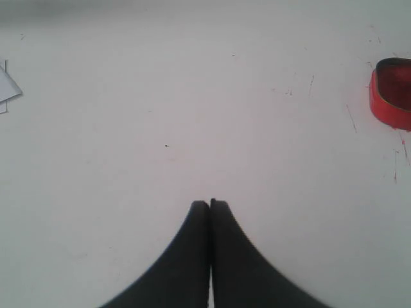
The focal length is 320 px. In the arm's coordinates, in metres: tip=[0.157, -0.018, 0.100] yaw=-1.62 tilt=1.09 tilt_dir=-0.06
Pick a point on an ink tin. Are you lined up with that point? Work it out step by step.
Ink tin: at (393, 93)
Spot straight below the gripper: (204, 302)
Offset right in the image ~ 0.189 m
Offset up in the image ~ 0.192 m
Image right, in the arm's axes = (cos(yaw), sin(yaw)) = (cos(-1.62), sin(-1.62)) = (-0.049, -0.999)
Image up, in the arm's axes = (-sin(yaw), cos(yaw)) = (0.999, -0.049)
Move = offset right * image right + offset up * image up = 0.189 * (-0.049, -0.999) + 0.192 * (0.999, -0.049) = (0.183, -0.198) m
New position = tip + move = (0.157, -0.018) + (0.183, -0.198) = (0.340, -0.216) m
Length of the move = sqrt(0.183**2 + (-0.198)**2) = 0.270 m
Lined up (within 0.02 m)? 0.270 >= 0.02, so no
